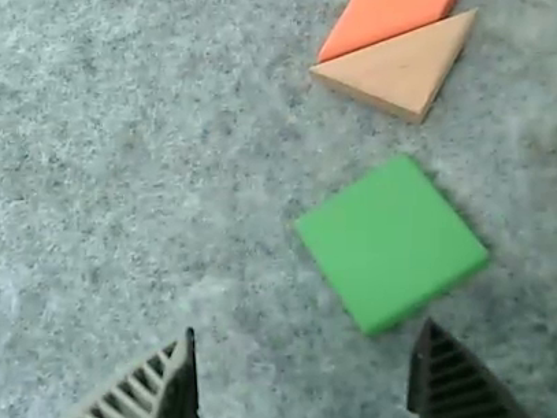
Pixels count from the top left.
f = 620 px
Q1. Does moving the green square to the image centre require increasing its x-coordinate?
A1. no

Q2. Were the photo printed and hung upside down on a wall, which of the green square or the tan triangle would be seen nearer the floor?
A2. the tan triangle

